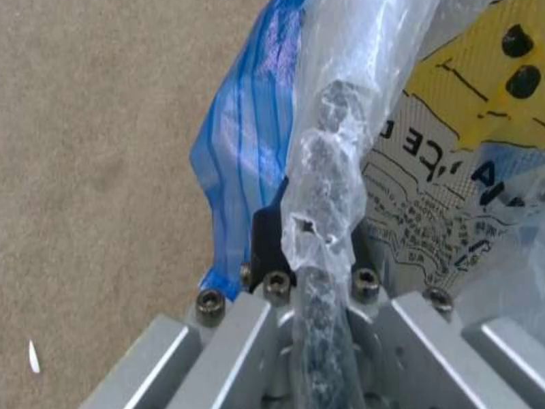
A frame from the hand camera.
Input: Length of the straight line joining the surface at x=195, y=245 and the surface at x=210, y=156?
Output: distance from the surface at x=195, y=245 to the surface at x=210, y=156 is roughly 25.3 centimeters
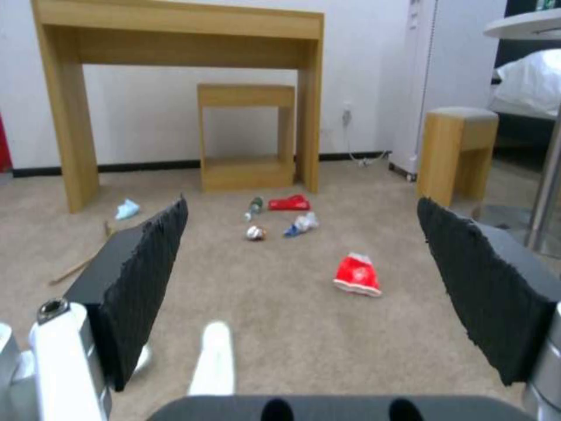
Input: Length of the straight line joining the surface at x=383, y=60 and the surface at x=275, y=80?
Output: distance from the surface at x=383, y=60 to the surface at x=275, y=80 is roughly 92.3 centimeters
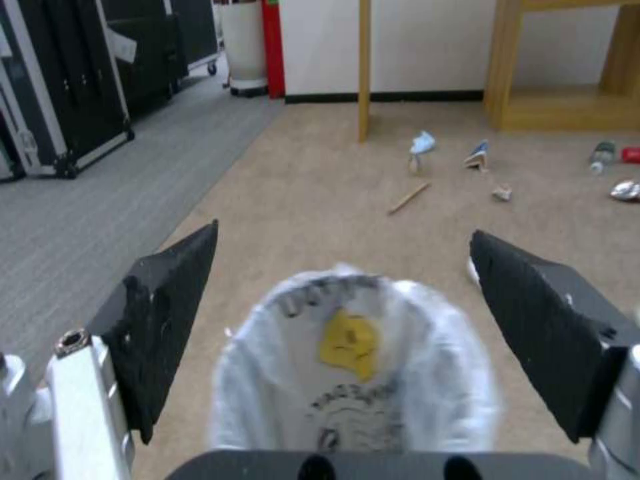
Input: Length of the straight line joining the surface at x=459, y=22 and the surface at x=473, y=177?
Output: distance from the surface at x=459, y=22 to the surface at x=473, y=177 is roughly 101.1 centimeters
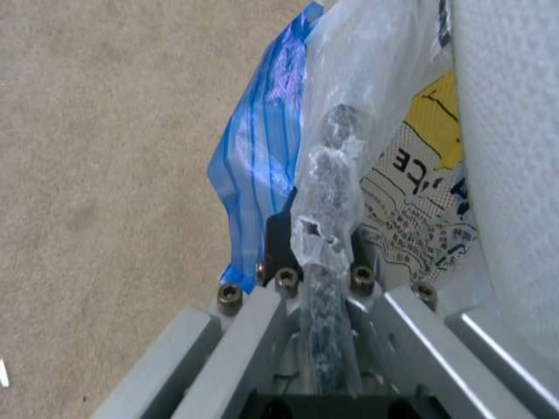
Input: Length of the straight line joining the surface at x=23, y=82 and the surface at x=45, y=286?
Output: distance from the surface at x=23, y=82 to the surface at x=45, y=286 is roughly 30.6 centimeters
